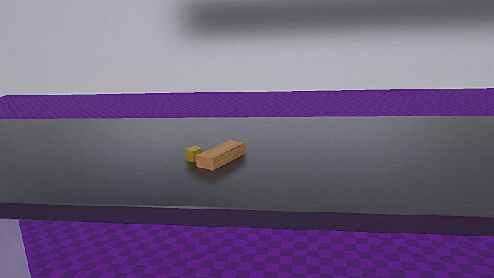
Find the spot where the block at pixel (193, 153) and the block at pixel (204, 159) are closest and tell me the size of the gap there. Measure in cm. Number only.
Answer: 1.4
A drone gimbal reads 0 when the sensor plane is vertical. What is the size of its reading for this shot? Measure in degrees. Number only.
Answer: 17
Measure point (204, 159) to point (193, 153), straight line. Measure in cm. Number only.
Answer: 4.2
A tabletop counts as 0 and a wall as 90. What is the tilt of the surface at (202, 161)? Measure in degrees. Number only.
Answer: 90
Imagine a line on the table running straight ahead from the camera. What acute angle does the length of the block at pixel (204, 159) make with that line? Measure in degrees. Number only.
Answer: 35
